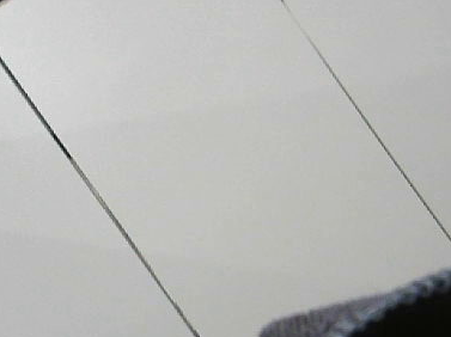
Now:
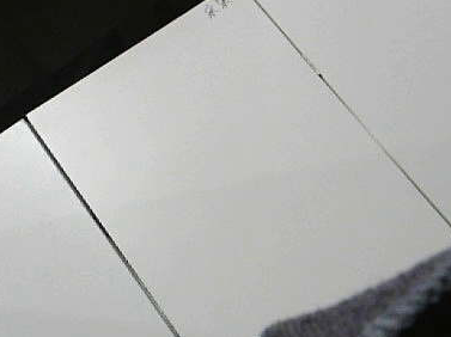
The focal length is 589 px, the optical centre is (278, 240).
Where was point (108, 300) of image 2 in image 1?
[76, 222]
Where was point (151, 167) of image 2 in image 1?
[112, 92]
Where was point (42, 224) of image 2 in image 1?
[4, 145]
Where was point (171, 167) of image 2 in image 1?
[132, 93]
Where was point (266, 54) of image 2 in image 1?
out of view
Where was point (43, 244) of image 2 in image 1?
[7, 165]
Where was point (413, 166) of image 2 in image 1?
[363, 104]
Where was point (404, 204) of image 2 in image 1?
[353, 141]
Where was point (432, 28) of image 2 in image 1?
out of view
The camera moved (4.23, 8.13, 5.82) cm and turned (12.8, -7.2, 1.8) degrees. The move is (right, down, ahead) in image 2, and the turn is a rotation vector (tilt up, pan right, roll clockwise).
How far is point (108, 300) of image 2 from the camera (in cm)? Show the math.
Same point in image 1: (76, 222)
Lens distortion: small
With the camera's turn undone = (76, 222) rotated by (-12.8, 7.2, -1.8) degrees = (155, 359)
Disparity in y = 359 - 300 = 59 px
Pixels from centre = 359 - 240 = 119 px
Depth = (focal length × move down - pixels from centre × move ahead) / disparity = (589 × 8.13 - 119 × 5.82) / 59 = (4788.57 - 692.58) / 59 = 4095.99 / 59 = 69.4 cm
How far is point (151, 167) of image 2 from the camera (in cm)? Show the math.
Same point in image 1: (112, 92)
Lens distortion: small
With the camera's turn undone = (112, 92) rotated by (-12.8, 7.2, -1.8) degrees = (191, 233)
Disparity in y = 233 - 167 = 66 px
Pixels from centre = 233 - 240 = -7 px
Depth = (focal length × move down - pixels from centre × move ahead) / disparity = (589 × 8.13 - (-7) × 5.82) / 66 = (4788.57 - (-40.74)) / 66 = 4829.31 / 66 = 73.2 cm
